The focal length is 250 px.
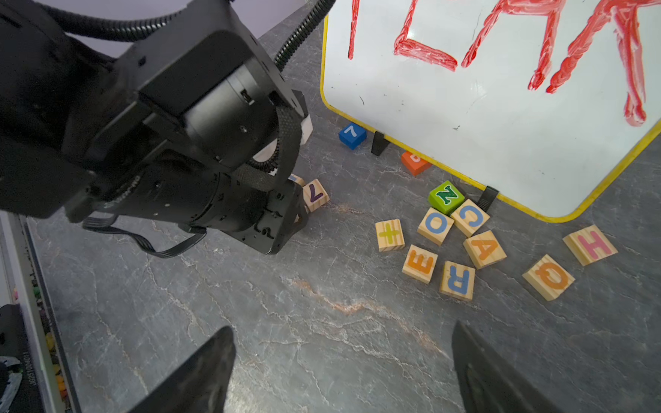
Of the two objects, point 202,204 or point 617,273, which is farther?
point 617,273

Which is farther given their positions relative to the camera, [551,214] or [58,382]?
[58,382]

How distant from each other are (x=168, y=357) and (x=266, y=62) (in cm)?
31.6

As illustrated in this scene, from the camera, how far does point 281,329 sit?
0.925 feet

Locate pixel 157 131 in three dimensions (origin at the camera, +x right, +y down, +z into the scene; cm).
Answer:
(-7.6, -3.1, 11.4)

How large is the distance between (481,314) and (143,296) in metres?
0.395

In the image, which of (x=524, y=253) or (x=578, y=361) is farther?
(x=524, y=253)

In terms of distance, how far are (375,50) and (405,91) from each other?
5.9 cm

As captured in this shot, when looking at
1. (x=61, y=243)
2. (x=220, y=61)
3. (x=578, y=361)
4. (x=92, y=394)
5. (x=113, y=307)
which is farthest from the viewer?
(x=61, y=243)

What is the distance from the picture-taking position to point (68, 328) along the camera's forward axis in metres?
0.332

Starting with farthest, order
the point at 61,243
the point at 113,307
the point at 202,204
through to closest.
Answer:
the point at 61,243 → the point at 113,307 → the point at 202,204

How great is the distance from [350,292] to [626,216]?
1.016 feet

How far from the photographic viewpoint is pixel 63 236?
1.312 feet

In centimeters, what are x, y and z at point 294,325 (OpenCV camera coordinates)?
(-3.9, 12.1, 28.1)

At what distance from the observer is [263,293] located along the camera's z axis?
0.994 ft

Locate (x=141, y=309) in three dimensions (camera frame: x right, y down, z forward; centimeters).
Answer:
(-23.2, 11.7, 32.5)

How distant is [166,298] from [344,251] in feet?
0.749

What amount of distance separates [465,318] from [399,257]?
85 mm

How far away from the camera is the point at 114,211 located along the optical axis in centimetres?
13.0

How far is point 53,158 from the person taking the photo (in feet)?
0.328

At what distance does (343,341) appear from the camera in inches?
10.39

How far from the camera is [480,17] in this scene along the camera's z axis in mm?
221

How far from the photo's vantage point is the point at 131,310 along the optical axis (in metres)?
0.326
